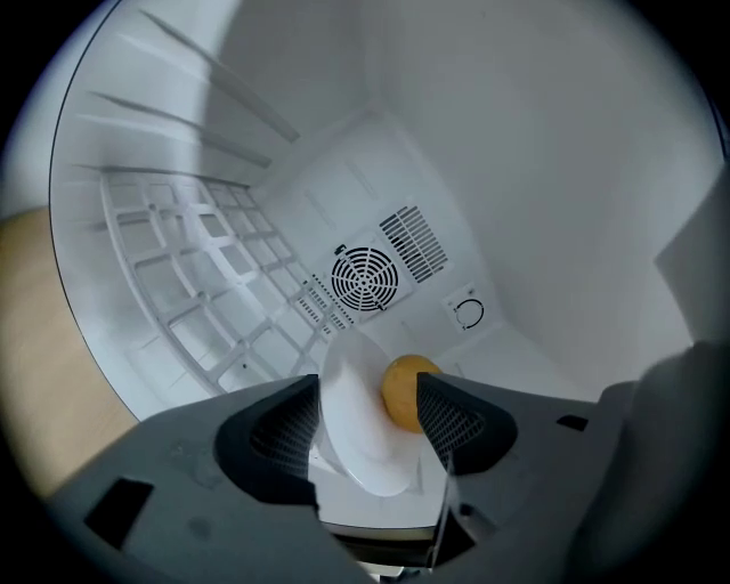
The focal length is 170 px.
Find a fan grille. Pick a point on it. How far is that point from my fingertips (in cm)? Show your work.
Where the fingertips would meet: at (379, 370), depth ≈ 11.0 cm
Fan grille: at (363, 274), depth ≈ 18.9 cm
Ahead = object depth - fingertip depth = 18.9 - 11.0 = 7.9 cm
Right of the fingertips ≈ -1.3 cm
Down from the fingertips ≈ -7.2 cm
Straight-line distance = √(ahead² + right² + down²) = √(7.9² + (-1.3)² + (-7.2)²) = 10.8 cm
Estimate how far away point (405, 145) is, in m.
0.15
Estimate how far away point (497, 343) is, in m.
0.19
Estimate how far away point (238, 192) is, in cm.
14.1
